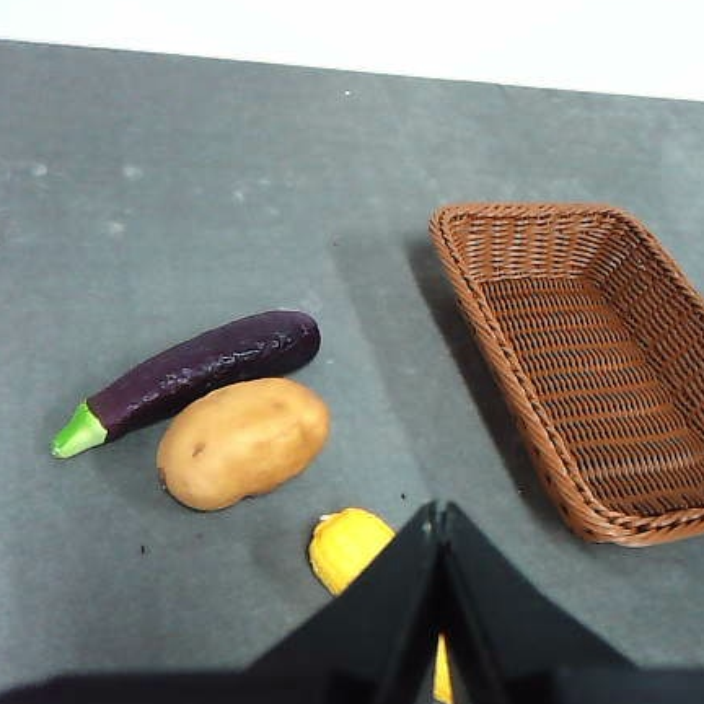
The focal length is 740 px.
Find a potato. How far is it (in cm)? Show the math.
Position in the image: (248, 437)
Opposite edges: (161, 470), (326, 409)
Apparent size = sqrt((326 - 161)^2 + (470 - 409)^2) = 176 px
Physical size: about 9.1 cm
Distance = focal length * physical size / apparent size = 740 * 9.1 / 176 = 38.3 cm
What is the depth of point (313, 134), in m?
0.694
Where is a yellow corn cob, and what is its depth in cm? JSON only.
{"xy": [349, 538], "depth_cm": 37.4}
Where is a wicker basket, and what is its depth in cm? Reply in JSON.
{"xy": [660, 437], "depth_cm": 52.7}
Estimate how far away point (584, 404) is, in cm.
53.2
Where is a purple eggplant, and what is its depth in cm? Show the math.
Position in the image: (272, 343)
Opposite edges: (72, 419), (317, 325)
Apparent size = sqrt((317 - 72)^2 + (419 - 325)^2) = 262 px
Physical size: about 15.4 cm
Distance = focal length * physical size / apparent size = 740 * 15.4 / 262 = 43.5 cm
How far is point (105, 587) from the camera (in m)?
0.366
